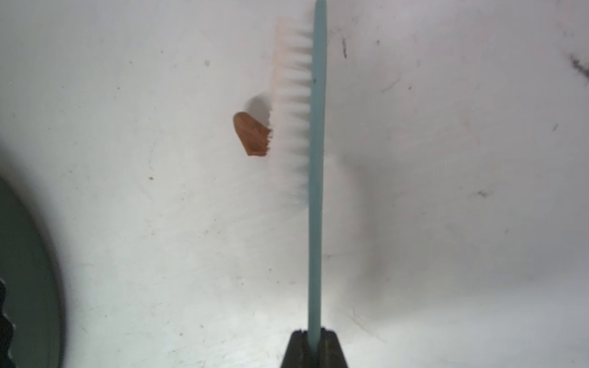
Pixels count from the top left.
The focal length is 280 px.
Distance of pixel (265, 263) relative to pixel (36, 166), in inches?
5.6 inches.
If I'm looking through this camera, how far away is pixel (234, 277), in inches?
5.6 inches.
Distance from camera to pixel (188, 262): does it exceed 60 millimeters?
Yes.
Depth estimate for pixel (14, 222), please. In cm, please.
16.2 centimeters.
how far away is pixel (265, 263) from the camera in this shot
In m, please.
0.137 meters.
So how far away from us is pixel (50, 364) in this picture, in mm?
161 millimeters.
